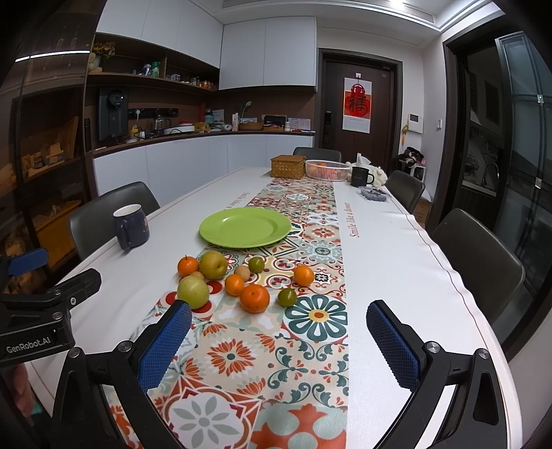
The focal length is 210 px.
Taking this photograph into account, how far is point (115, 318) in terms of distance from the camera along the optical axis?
245mm

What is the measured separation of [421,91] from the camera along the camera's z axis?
1.587 m

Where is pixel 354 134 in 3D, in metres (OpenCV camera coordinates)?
(0.887, -1.223, 2.204)

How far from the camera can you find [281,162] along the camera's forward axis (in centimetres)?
103.6

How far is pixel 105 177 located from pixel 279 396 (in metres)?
1.184

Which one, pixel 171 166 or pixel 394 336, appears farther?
pixel 171 166

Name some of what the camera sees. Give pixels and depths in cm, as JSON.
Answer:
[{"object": "plate", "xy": [245, 227], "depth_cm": 53.0}, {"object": "largest orange", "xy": [255, 297], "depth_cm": 28.0}]

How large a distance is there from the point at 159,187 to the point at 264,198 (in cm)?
90.9

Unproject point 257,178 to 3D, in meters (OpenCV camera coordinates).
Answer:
(-0.111, -0.303, 1.056)

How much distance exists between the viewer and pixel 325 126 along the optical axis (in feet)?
7.333

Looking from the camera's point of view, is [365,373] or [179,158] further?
[179,158]

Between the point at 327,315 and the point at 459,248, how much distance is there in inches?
17.14

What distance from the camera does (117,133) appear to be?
3.435 ft

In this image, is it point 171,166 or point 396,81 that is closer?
point 171,166

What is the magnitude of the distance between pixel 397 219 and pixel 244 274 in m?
0.558

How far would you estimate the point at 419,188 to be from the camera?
0.732 metres

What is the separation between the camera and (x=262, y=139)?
2015 millimetres

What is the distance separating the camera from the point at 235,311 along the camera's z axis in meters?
0.295
